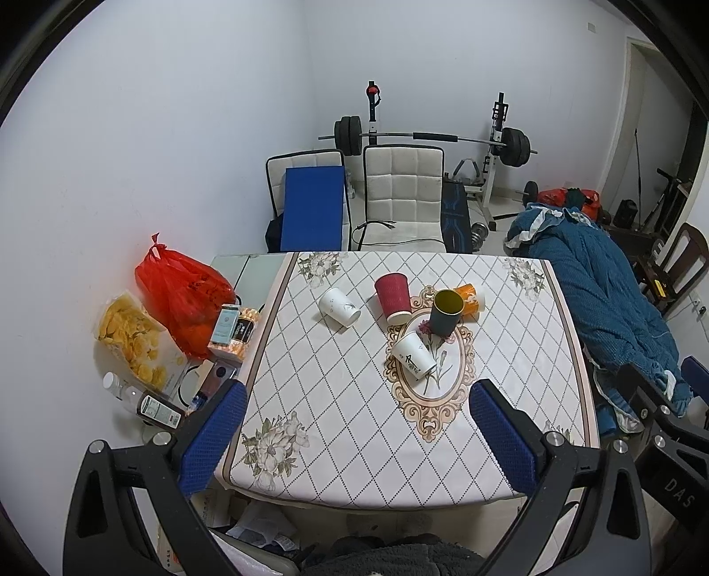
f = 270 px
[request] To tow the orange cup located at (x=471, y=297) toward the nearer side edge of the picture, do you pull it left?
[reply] no
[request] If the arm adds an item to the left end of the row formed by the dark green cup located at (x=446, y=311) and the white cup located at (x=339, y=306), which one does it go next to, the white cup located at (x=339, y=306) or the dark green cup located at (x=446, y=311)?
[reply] the white cup
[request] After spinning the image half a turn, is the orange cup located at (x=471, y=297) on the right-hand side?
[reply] no
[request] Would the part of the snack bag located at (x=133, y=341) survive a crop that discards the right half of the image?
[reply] yes
